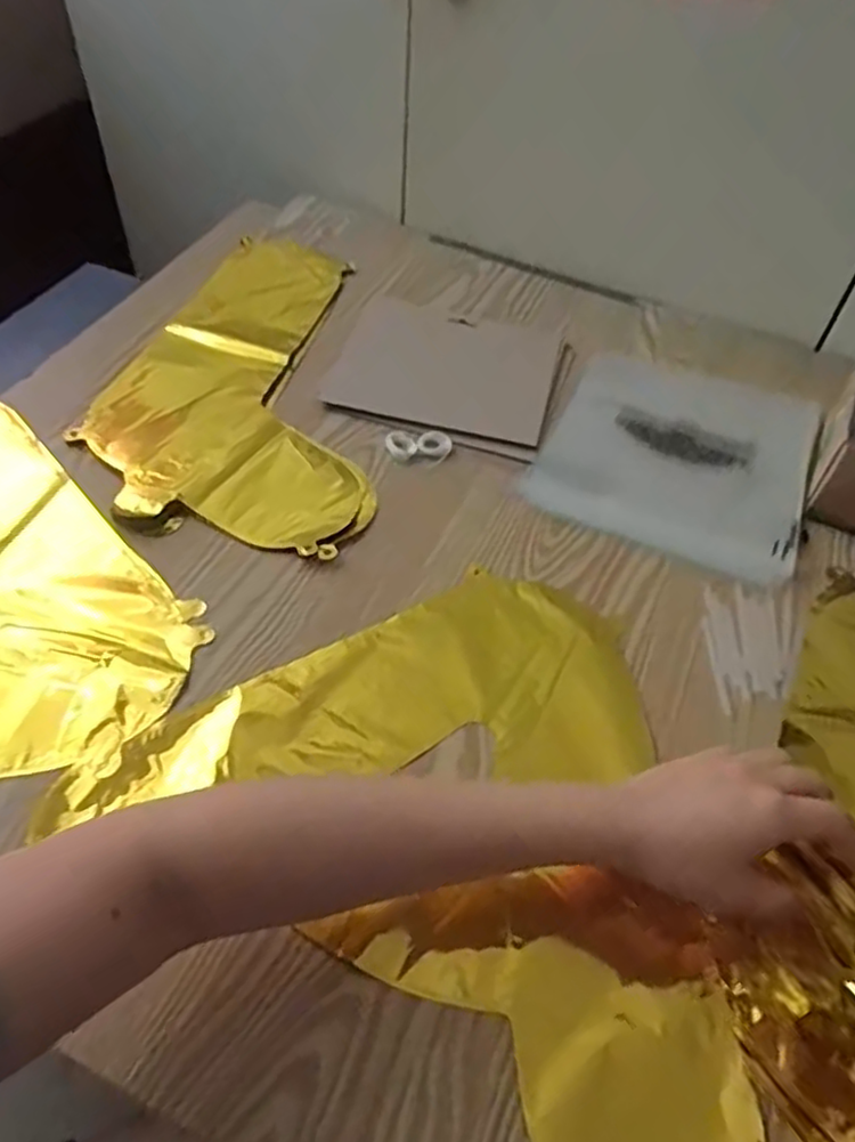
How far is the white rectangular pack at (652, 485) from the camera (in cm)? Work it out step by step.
Endpoints: (538, 452), (802, 524)
True span ≈ 23.0 cm
Span in the image = √((802 − 538)² + (524 − 452)²) = 274 px
Focal length ≈ 750 px
Depth = focal length × true span ÷ span in the image = 750 × 23.0 ÷ 274 = 63.0 cm
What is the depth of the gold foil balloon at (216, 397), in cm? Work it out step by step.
Endpoints: (266, 238), (266, 551)
True span ≈ 27.7 cm
Span in the image = 551 − 238 = 313 px
Depth = focal length × true span ÷ span in the image = 750 × 27.7 ÷ 313 = 66.4 cm
